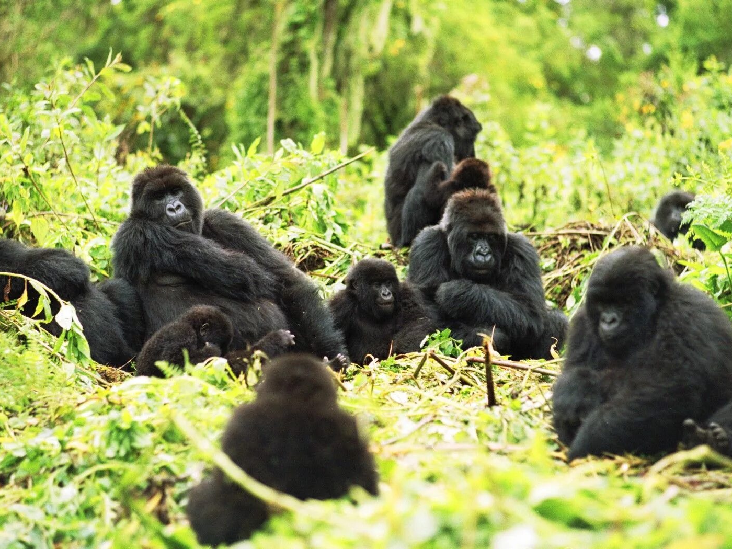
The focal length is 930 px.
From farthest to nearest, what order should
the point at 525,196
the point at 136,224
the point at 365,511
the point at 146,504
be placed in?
the point at 525,196
the point at 136,224
the point at 146,504
the point at 365,511

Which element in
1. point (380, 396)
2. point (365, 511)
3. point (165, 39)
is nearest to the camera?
point (365, 511)

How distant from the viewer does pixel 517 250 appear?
6043 mm

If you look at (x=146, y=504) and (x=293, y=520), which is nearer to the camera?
(x=293, y=520)

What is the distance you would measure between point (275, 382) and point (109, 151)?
226 inches

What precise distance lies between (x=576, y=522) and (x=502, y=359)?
224 cm

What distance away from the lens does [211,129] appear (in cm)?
1535

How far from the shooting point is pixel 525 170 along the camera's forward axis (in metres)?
9.23

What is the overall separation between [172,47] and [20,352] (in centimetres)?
1345

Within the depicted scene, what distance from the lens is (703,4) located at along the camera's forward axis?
55.8ft

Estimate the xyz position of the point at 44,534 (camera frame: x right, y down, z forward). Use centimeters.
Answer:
(-106, 85, 304)

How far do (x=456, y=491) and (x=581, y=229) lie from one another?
5.27 metres

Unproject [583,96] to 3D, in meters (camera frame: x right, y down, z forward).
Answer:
(4.64, -3.80, 19.83)

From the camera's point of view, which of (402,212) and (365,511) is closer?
(365,511)

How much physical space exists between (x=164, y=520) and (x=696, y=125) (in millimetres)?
8672

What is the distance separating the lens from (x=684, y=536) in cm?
209

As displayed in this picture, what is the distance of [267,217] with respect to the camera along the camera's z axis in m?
6.87

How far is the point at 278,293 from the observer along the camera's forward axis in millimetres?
5510

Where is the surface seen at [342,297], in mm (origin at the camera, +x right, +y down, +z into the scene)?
(-151, 145, 5898)

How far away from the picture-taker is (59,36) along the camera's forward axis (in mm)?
11883

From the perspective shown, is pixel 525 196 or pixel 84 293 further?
pixel 525 196

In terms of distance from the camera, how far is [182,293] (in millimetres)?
5265

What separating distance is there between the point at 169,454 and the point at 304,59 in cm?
1018
